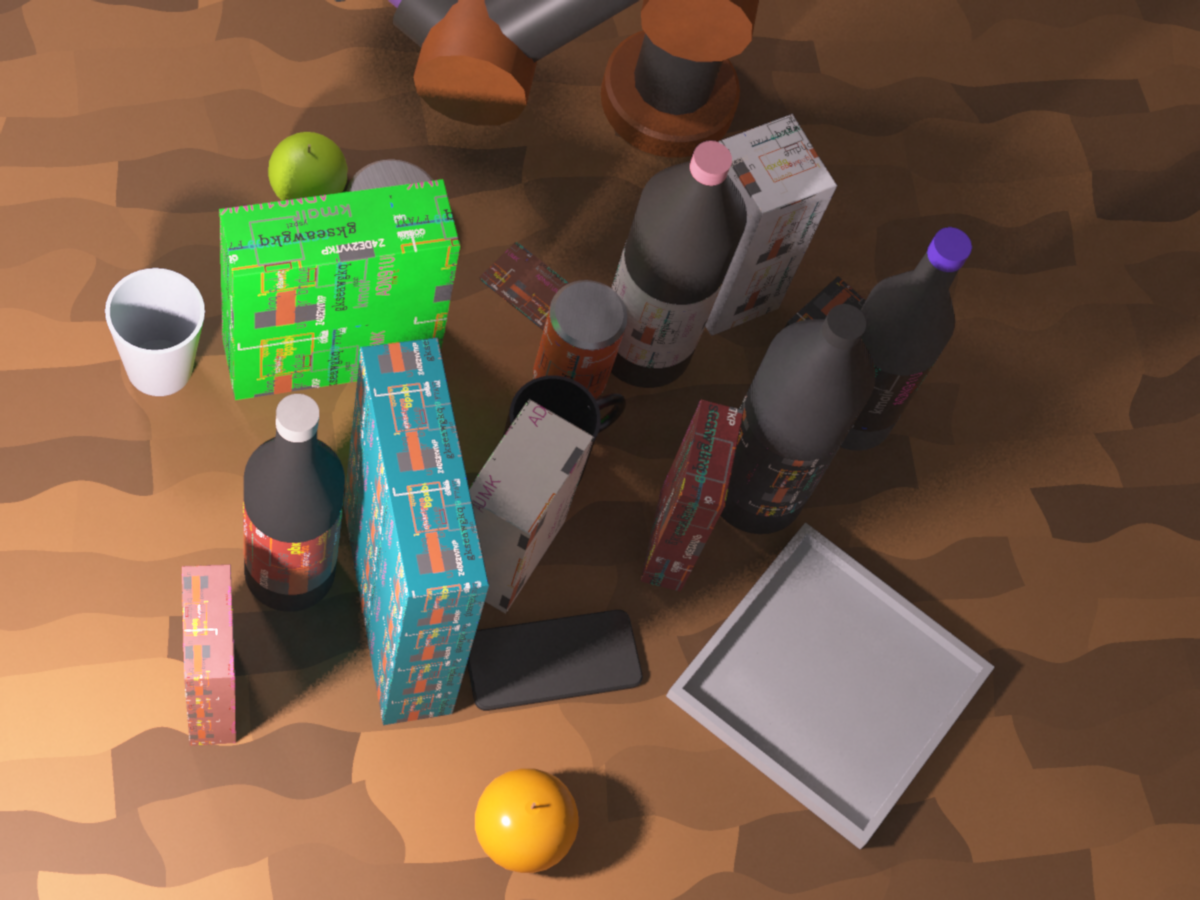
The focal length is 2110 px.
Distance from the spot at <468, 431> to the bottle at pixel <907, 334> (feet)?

1.3 feet

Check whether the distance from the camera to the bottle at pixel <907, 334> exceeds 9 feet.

Nope

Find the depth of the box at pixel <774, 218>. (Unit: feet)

5.7 feet

